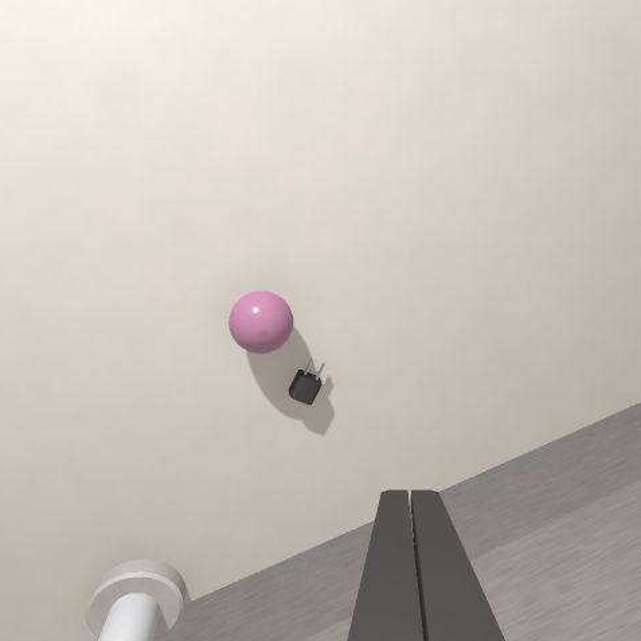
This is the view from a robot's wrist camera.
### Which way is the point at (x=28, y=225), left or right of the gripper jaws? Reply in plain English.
Aligning the TCP with the point at (x=28, y=225) requires a shift to the left.

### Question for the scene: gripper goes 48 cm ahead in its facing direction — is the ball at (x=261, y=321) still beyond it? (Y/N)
N.

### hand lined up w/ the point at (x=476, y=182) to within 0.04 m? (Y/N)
N.

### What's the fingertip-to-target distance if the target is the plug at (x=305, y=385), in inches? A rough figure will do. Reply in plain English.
From the end effector fingertips to the plug at (x=305, y=385) it is 12 in.

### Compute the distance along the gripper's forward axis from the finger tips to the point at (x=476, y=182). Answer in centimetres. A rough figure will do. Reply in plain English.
Only counting the approach direction, the point at (x=476, y=182) is forward of the fingertip plane by 37 cm.

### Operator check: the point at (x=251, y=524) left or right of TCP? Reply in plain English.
To bring the tool in line with the point at (x=251, y=524), nudge it left.

